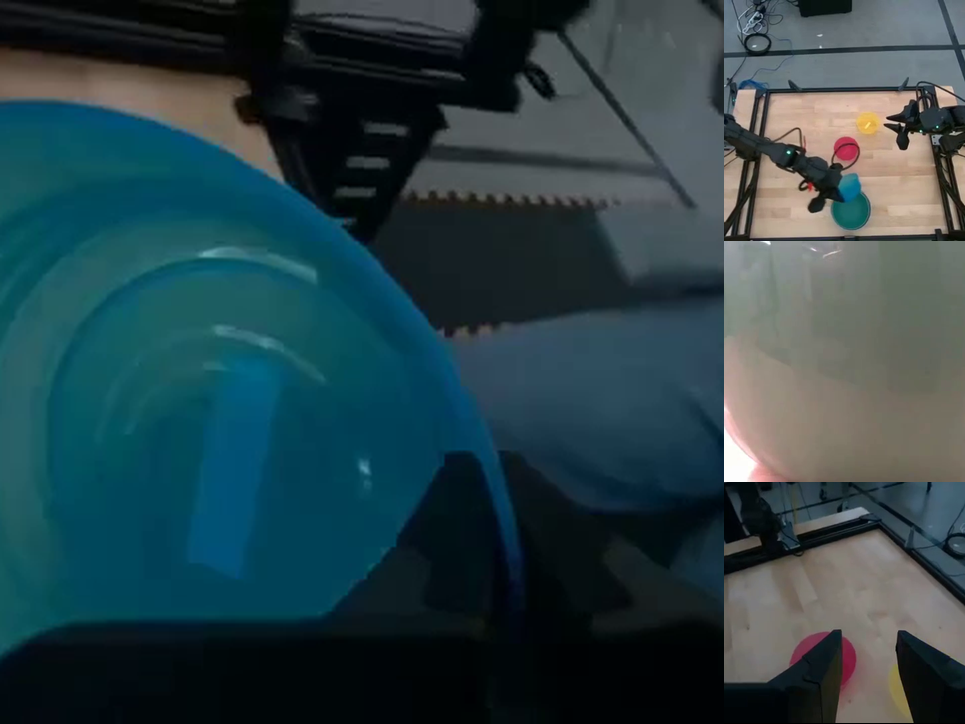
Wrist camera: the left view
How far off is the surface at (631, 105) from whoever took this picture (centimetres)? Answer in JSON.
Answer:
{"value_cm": 257.3}
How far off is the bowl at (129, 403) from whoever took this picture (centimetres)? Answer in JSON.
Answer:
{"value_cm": 15.0}
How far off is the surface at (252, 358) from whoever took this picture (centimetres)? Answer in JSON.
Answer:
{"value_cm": 14.3}
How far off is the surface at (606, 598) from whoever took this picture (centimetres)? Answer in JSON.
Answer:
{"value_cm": 5.8}
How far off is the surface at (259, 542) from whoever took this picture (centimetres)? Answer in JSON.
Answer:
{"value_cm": 14.6}
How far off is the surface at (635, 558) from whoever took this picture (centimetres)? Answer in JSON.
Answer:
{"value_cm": 6.6}
